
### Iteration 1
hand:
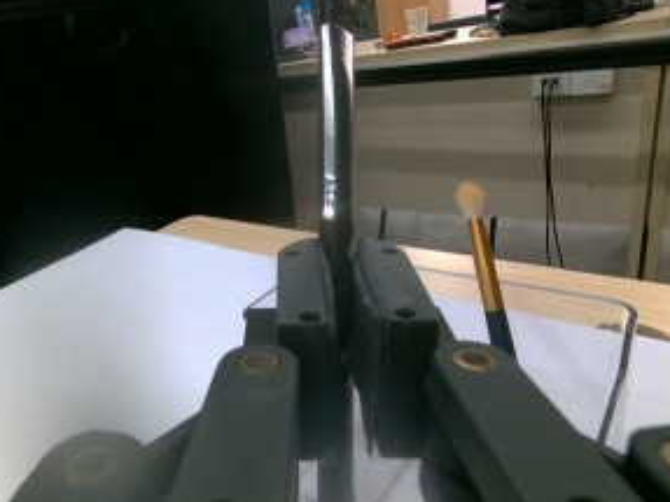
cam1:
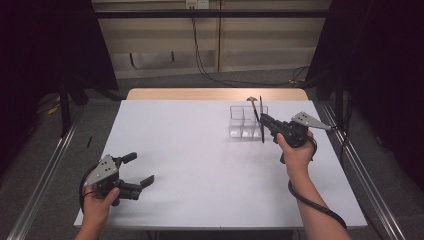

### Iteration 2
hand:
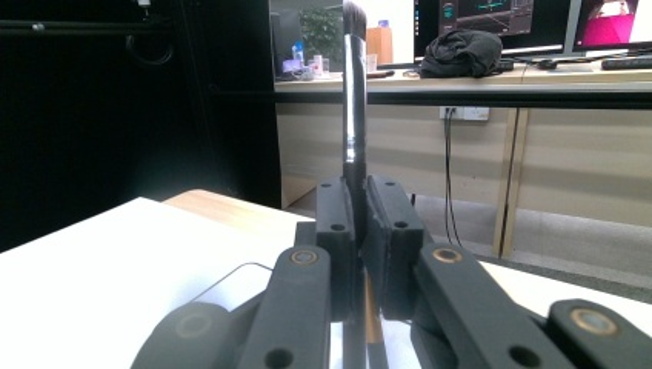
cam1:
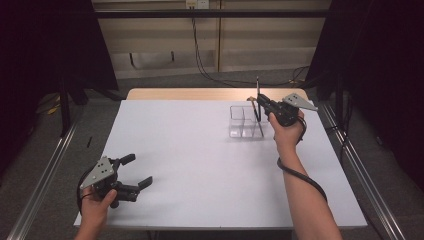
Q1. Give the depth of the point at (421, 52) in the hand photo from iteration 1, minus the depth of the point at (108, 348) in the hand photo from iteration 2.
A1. 1.03 m

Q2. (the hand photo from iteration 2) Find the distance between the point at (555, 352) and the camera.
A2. 0.05 m

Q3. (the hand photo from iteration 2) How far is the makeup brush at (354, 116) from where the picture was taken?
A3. 0.09 m

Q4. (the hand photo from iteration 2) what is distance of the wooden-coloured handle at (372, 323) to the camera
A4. 0.09 m

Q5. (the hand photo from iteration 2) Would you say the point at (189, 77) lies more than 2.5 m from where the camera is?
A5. nope

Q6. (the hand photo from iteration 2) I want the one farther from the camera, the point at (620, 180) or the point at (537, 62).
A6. the point at (537, 62)

